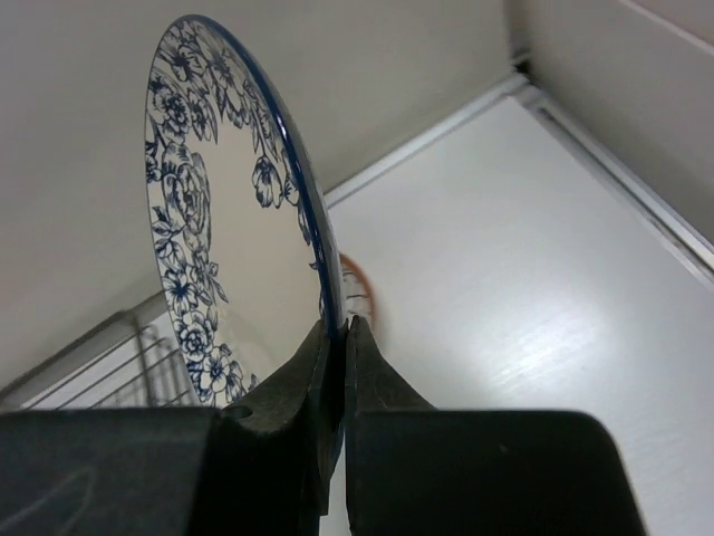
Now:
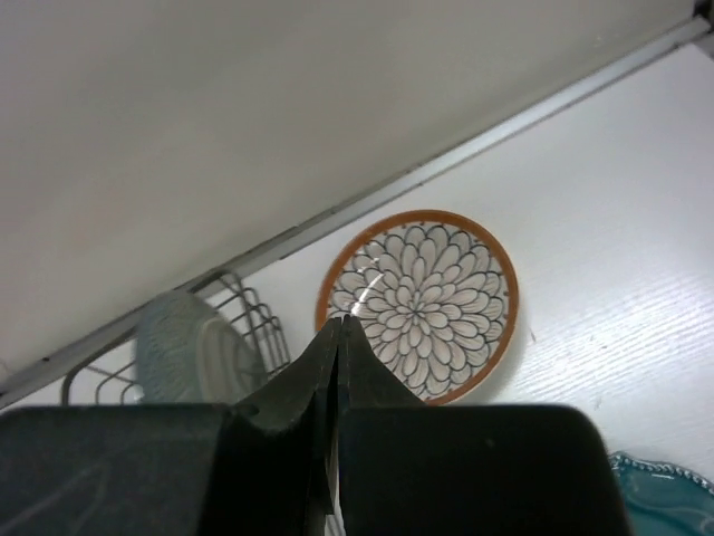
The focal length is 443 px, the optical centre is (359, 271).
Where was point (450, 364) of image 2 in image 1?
hidden
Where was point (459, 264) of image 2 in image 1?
hidden
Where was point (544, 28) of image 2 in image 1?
[392, 85]
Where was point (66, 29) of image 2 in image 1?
out of view
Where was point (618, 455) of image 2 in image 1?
hidden
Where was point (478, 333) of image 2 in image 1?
hidden
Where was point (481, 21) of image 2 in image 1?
[335, 82]
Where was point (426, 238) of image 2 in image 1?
hidden
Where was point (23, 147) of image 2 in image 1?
out of view
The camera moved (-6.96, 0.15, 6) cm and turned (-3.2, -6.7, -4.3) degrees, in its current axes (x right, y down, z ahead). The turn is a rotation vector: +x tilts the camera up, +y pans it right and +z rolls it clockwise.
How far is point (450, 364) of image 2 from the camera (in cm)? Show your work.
Same point in image 1: hidden, so can't triangulate
Estimated depth ≈ 40.6 cm
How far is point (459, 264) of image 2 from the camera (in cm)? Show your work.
Same point in image 1: hidden, so can't triangulate
Estimated depth ≈ 43.5 cm
